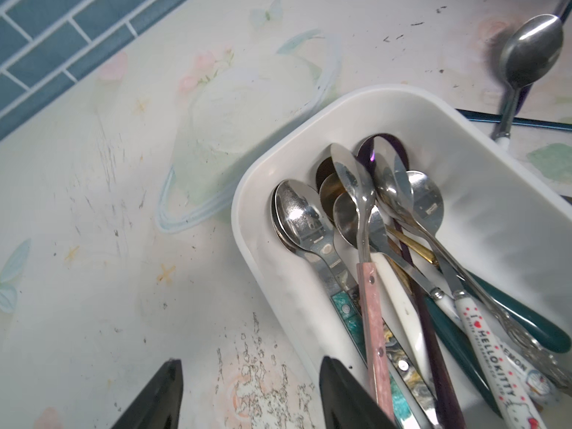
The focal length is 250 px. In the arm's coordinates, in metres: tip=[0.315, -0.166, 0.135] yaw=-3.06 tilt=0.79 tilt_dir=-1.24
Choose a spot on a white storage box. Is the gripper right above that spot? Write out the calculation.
White storage box: at (287, 147)
Going straight down, the gripper lands at: (288, 328)
Error right in the image ≈ 0.012 m
Error up in the image ≈ 0.127 m
Image right, in the arm's axes = (cos(yaw), sin(yaw)) = (cos(-3.06), sin(-3.06)) = (-0.997, -0.082)
Image up, in the arm's axes = (-sin(yaw), cos(yaw)) = (0.082, -0.997)
Move = error right × image right + error up × image up = 0.012 × (-0.997, -0.082) + 0.127 × (0.082, -0.997) = (-0.002, -0.128) m
Target = tip + move = (0.315, -0.166) + (-0.002, -0.128) = (0.313, -0.294) m
Distance to move = √((-0.002)² + (-0.128)²) = 0.128 m
Lined up (within 0.02 m)? 0.128 ≥ 0.02, so no
